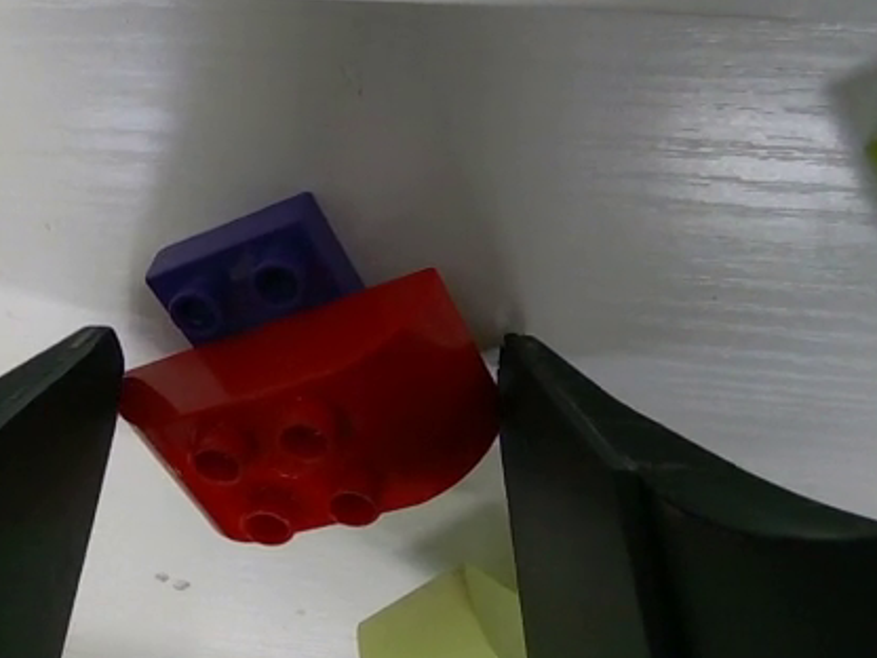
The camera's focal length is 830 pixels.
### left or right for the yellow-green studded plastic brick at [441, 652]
Right.

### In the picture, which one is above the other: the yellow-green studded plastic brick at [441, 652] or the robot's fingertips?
The robot's fingertips.

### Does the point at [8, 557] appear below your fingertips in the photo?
Yes.

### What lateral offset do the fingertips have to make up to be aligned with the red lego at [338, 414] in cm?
0.7 cm right.

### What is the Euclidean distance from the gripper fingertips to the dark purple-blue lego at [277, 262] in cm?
~2.6 cm.

